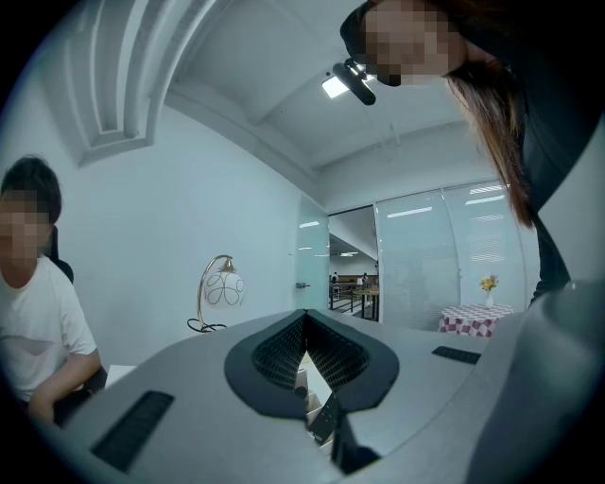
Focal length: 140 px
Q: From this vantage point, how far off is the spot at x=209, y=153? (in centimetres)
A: 110 cm
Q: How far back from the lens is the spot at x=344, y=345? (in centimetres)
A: 6 cm
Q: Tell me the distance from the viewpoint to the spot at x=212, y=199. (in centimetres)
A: 111 cm
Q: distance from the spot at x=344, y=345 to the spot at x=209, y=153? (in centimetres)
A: 167 cm
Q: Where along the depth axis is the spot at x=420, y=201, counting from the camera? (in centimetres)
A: 176 cm
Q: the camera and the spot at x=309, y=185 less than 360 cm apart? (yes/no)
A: yes
